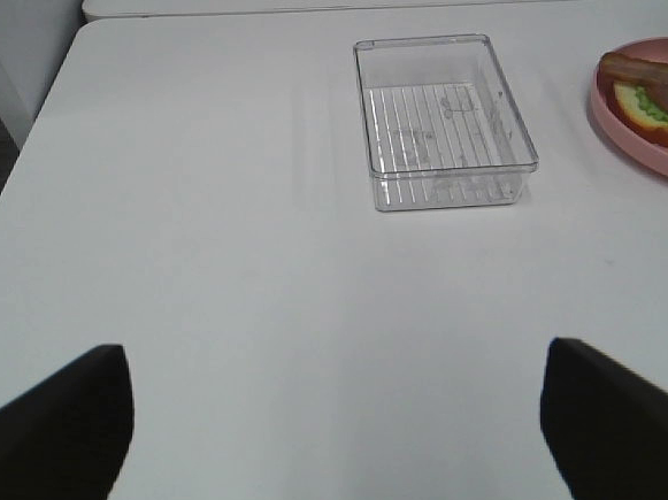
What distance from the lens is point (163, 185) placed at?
502 millimetres

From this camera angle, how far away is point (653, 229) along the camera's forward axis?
0.46m

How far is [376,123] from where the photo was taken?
552 mm

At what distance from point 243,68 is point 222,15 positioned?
0.380 ft

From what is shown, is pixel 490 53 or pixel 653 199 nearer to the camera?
pixel 653 199

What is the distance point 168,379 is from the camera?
38.6 centimetres

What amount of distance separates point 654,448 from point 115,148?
20.84 inches

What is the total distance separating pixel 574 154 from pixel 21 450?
52.2 centimetres

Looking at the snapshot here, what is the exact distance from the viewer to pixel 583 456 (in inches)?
4.18

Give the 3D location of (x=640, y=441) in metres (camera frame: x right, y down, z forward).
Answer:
(0.047, 0.029, 0.088)

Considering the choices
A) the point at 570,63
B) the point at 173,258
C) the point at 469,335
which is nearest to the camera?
the point at 469,335

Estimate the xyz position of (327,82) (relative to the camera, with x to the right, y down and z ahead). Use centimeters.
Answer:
(-0.7, -17.7, 59.5)

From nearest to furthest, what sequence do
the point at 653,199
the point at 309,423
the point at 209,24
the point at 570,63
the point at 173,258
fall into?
1. the point at 309,423
2. the point at 173,258
3. the point at 653,199
4. the point at 570,63
5. the point at 209,24

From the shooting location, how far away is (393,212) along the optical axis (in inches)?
18.82

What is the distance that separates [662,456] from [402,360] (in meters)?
0.31

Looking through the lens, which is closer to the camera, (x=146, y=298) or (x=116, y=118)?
(x=146, y=298)

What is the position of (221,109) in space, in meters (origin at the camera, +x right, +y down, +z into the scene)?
(-0.113, -0.141, 0.567)

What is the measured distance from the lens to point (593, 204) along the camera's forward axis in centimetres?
47.9

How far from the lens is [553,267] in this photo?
1.441 feet

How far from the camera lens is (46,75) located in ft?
2.00

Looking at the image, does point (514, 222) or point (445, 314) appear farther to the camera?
point (514, 222)

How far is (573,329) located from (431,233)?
127mm

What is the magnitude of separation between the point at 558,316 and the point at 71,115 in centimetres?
48.4
